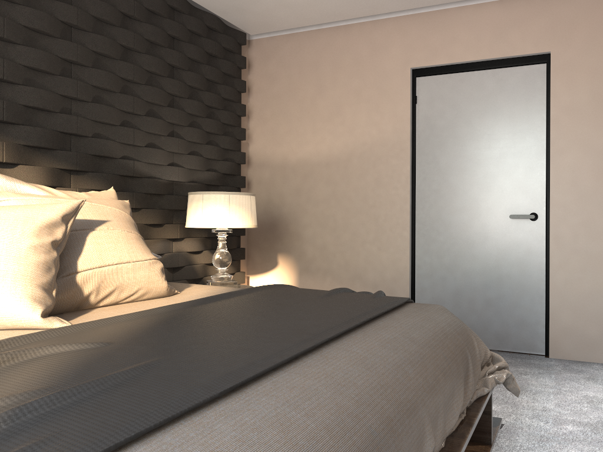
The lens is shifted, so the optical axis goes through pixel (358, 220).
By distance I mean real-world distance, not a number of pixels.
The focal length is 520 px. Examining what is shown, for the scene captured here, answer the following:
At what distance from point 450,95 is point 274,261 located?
1979 millimetres

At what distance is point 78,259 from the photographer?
172cm

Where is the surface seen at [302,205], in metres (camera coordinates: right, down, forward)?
(-0.46, -0.13, 4.30)

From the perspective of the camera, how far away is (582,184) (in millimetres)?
3455

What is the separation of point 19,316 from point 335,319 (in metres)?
0.87

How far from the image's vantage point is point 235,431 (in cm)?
87

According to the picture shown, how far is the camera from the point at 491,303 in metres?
3.74

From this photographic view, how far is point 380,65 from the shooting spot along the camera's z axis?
159 inches

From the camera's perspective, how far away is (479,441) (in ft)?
6.91

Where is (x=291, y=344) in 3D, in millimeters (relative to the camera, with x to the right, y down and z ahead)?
(-167, 306, 1286)

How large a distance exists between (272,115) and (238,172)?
0.58 metres

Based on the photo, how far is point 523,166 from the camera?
3.66 metres

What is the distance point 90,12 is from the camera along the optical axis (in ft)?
9.69

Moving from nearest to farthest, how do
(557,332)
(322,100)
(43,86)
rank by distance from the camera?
(43,86) → (557,332) → (322,100)

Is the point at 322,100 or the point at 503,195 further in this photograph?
the point at 322,100

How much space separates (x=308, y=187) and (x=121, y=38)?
174cm

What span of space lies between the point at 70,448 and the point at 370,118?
354cm

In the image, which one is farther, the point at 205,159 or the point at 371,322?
the point at 205,159

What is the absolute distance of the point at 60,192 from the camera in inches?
84.8

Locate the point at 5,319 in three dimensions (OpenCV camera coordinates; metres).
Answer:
(-0.95, 0.26, 1.39)

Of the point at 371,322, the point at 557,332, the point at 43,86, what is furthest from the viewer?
the point at 557,332

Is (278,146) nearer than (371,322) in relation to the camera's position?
No

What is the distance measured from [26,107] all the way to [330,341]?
2191mm
